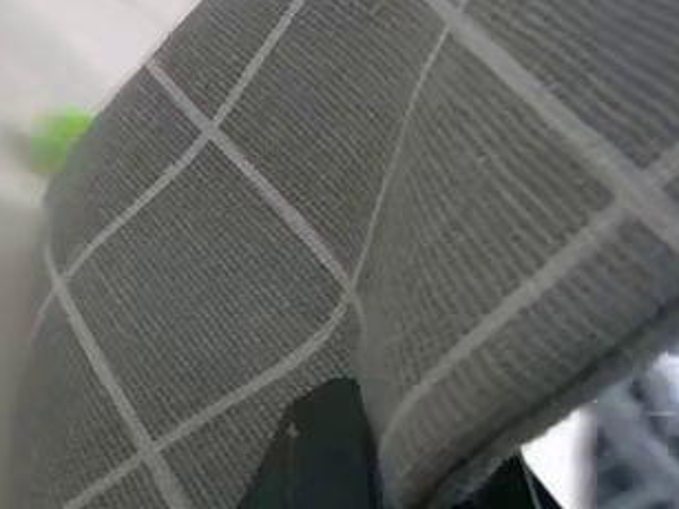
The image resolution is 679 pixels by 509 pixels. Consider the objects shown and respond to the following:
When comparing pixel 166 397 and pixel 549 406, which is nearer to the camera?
pixel 549 406

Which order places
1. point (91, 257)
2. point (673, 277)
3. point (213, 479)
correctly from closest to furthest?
point (673, 277) < point (213, 479) < point (91, 257)

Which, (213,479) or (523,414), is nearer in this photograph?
(523,414)

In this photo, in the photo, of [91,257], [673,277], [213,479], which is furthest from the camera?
[91,257]

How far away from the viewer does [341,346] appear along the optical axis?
0.103m

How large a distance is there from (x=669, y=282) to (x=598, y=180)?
1.0cm

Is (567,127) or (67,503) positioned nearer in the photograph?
(567,127)

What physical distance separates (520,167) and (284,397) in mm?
42

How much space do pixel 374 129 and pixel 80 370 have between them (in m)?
0.055

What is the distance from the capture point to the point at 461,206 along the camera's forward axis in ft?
0.258

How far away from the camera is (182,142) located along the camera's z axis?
5.61 inches

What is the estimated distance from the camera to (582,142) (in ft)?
0.241

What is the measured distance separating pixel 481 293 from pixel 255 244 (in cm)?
5.4

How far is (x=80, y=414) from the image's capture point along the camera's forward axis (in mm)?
121

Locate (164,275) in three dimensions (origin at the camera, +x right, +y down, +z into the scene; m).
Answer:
(-0.026, 0.003, 0.128)

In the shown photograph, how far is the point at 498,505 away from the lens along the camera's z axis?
6.4cm

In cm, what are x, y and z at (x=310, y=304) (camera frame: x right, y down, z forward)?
(-0.4, 0.6, 10.9)

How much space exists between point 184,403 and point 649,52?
0.068m

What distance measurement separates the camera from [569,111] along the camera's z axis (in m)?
0.076

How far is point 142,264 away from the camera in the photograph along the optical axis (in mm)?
132

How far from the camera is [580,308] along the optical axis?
0.218ft

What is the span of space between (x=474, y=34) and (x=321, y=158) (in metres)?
0.032

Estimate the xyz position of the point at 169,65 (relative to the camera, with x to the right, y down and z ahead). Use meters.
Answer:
(-0.030, -0.033, 0.157)
